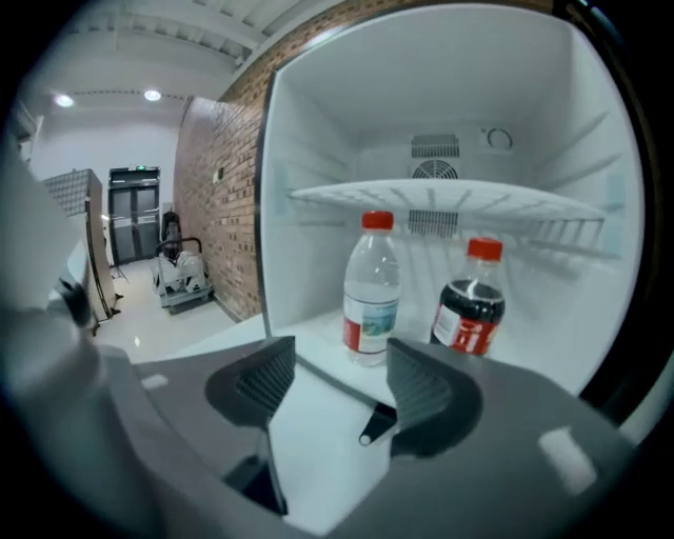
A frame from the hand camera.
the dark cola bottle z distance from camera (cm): 10.5
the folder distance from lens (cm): not in the image
